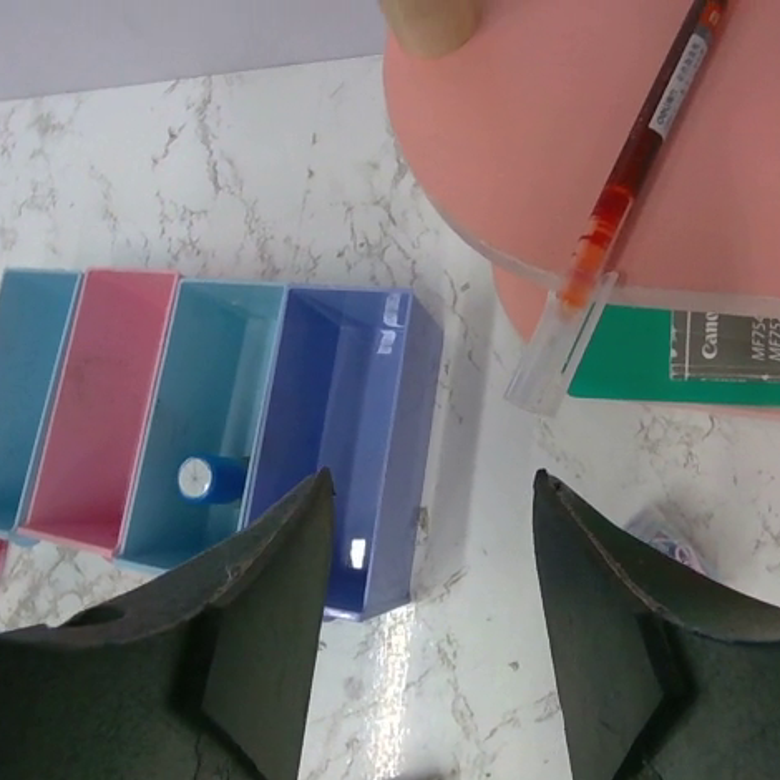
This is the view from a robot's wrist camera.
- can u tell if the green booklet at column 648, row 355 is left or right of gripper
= right
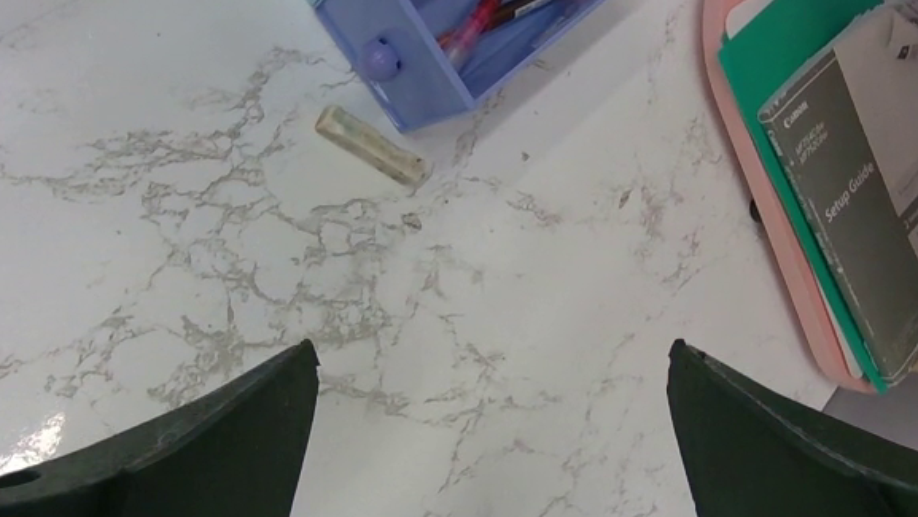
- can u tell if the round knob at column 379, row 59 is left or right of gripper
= left
